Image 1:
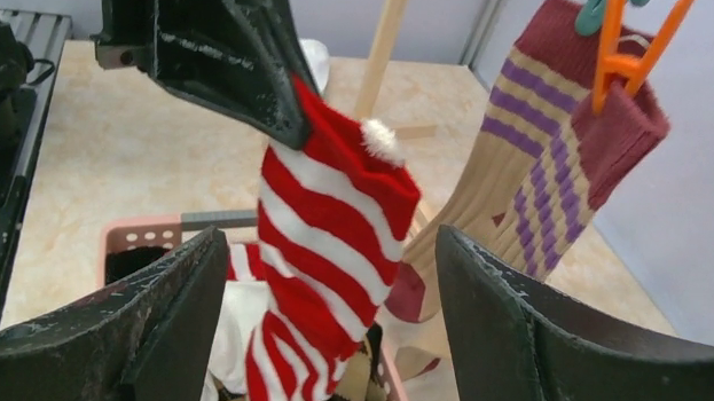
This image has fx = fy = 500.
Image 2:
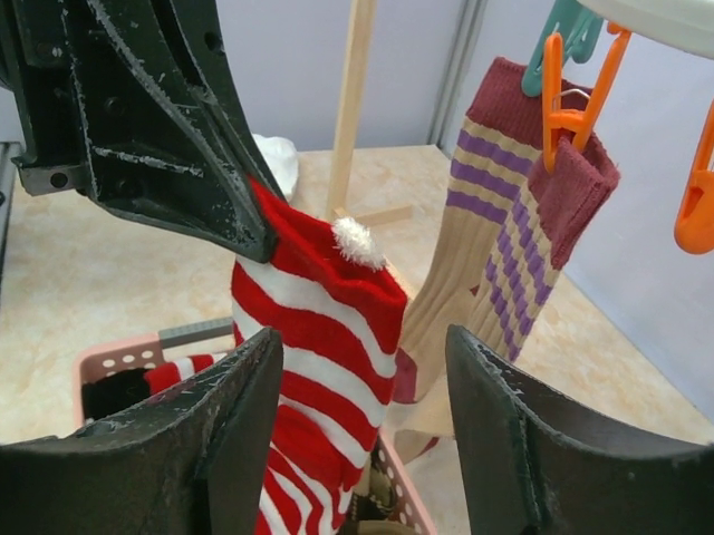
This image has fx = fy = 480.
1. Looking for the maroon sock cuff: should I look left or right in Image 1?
Right
